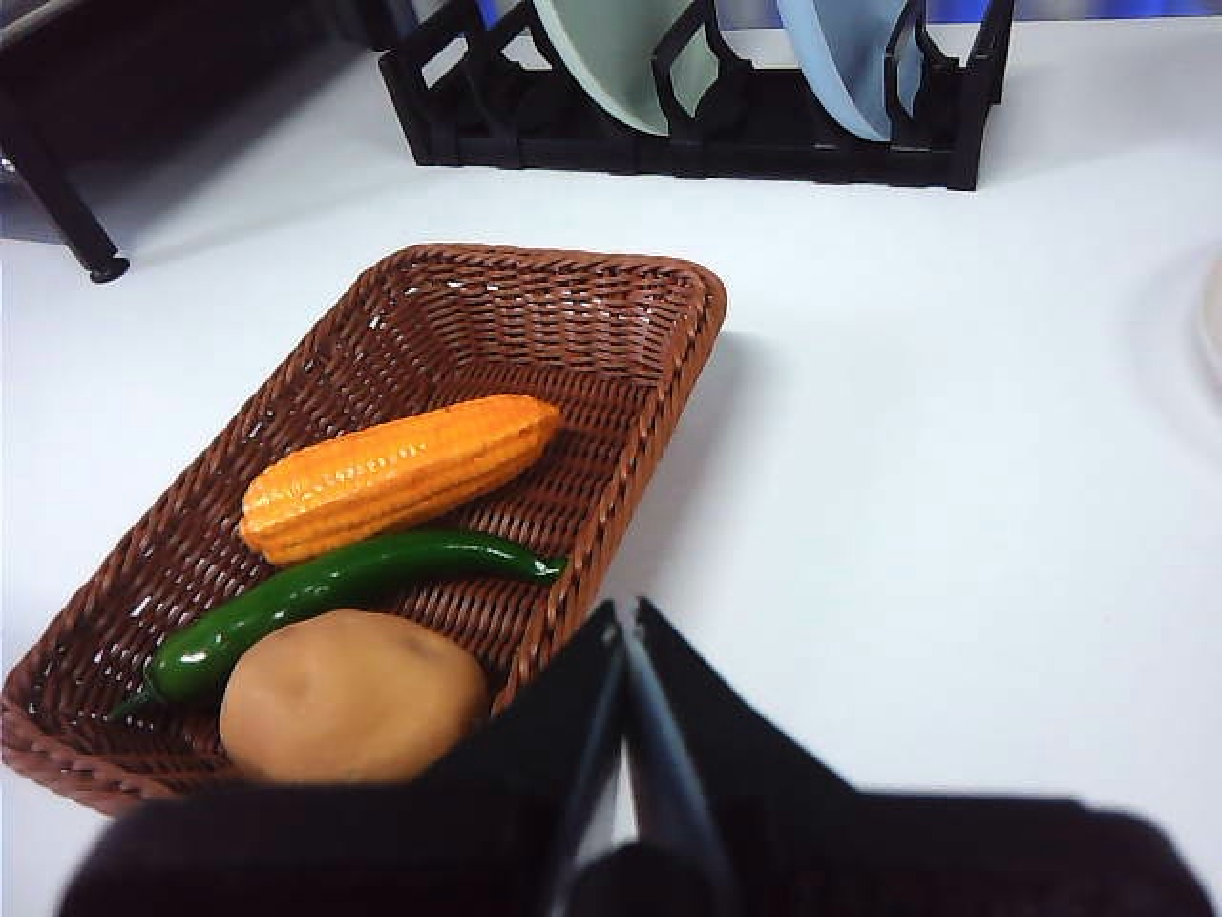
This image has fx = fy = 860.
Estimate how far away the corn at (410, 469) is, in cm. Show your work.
Actual size ≈ 13.6 cm
Edge pixels: (239, 523), (557, 423)
Size in the image = √((557 − 239)² + (523 − 423)²) = 333 px
Distance = focal length × actual size ÷ size in the image = 860 × 13.6 ÷ 333 = 35.1 cm
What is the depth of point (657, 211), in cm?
57.6
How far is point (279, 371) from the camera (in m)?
0.40
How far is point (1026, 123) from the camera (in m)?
0.56
